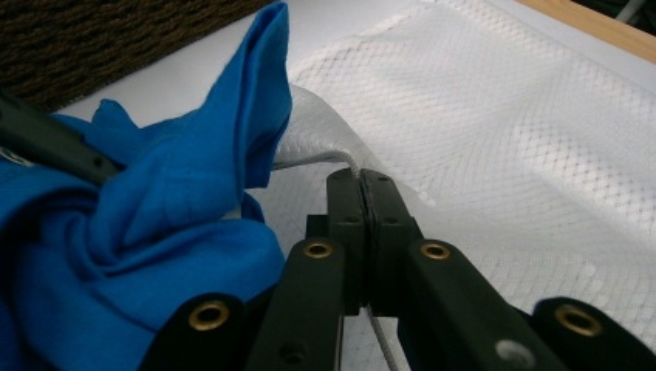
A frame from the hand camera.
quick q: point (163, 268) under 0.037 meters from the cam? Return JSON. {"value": false}
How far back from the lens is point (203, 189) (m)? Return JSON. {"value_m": 0.085}
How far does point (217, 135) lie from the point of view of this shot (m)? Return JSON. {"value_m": 0.080}
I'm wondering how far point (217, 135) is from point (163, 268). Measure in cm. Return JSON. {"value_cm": 3.7}
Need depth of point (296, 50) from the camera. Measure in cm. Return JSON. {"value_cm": 27.5}
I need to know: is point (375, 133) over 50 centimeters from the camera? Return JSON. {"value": false}
